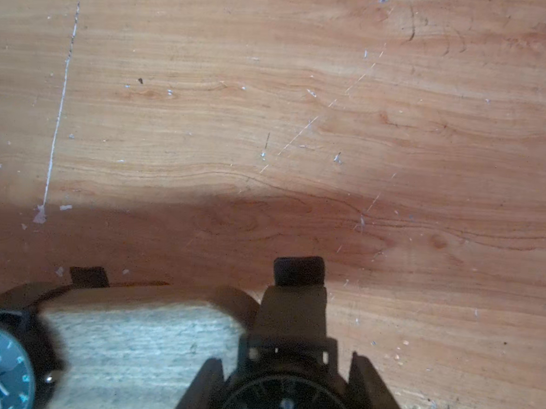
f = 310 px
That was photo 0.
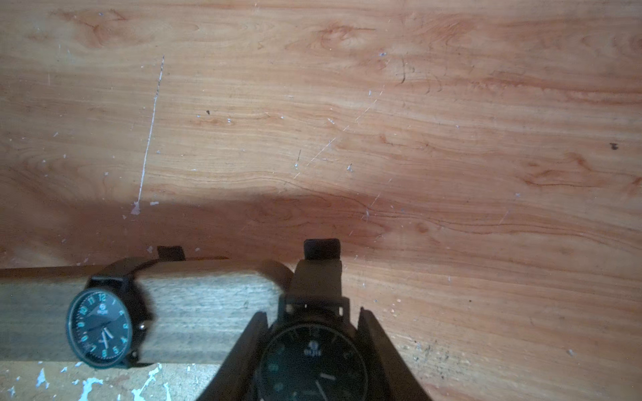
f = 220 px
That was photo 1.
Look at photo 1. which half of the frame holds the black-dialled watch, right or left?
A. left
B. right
A
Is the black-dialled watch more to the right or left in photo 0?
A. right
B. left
B
